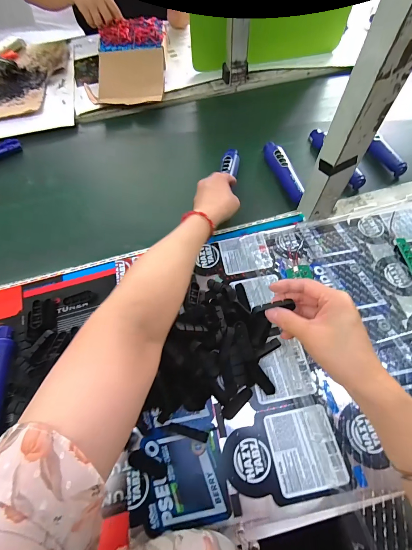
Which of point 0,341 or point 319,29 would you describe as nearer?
point 0,341

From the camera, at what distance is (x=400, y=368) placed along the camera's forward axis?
14.41 inches

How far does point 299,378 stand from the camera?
366mm

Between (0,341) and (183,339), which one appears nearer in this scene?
(183,339)

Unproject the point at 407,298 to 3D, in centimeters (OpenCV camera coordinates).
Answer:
(30.2, 3.4, 40.9)

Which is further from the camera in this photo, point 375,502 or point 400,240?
point 400,240

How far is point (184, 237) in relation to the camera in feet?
1.103

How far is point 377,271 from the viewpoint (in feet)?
1.430

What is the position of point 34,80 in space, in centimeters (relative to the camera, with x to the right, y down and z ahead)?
(-46.2, -52.3, 73.5)

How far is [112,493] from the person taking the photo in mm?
320

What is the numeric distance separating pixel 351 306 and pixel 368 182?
1.383 feet

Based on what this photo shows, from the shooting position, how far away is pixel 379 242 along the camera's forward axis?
0.460m

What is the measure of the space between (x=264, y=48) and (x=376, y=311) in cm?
65.4

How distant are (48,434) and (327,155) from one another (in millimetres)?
432

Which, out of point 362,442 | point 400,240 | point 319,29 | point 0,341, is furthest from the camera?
point 319,29

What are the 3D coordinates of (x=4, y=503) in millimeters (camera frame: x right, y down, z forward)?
(-113, 128, 153)

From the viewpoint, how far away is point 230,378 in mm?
346

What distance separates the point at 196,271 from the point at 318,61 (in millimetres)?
692

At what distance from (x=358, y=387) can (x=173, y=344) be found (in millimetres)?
196

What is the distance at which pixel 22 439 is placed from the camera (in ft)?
0.584

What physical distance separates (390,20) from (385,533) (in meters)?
0.502

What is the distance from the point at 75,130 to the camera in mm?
655

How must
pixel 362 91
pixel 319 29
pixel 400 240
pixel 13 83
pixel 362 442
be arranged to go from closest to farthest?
pixel 362 91
pixel 362 442
pixel 400 240
pixel 319 29
pixel 13 83
